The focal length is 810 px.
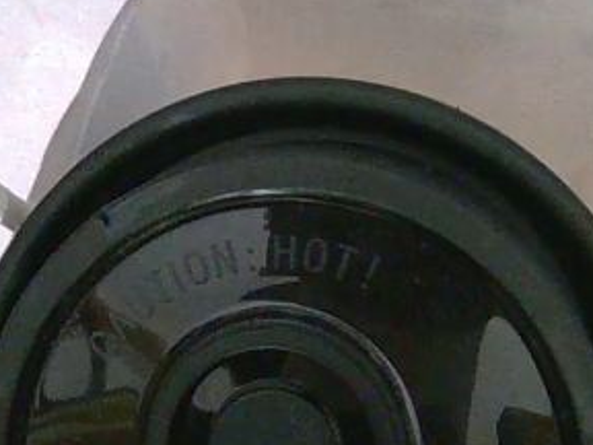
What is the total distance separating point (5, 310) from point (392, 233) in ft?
0.149

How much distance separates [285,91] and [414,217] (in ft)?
0.075

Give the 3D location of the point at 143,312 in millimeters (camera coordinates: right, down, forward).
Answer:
(-16, 10, 87)

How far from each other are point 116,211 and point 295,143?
0.069 ft

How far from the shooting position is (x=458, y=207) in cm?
8.3

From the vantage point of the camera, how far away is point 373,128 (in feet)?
0.311

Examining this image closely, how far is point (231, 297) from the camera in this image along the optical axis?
3.36 inches

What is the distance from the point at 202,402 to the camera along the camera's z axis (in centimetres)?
8.4

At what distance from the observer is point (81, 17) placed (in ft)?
1.295

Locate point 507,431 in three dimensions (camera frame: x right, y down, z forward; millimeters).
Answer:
(22, 22, 84)

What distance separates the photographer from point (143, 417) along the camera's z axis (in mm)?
85

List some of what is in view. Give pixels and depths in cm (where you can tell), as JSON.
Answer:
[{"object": "white paper bag", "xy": [519, 118]}, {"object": "takeout coffee", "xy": [309, 408], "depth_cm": 8.3}]

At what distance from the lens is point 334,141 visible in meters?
0.092

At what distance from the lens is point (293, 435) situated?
8.3 centimetres
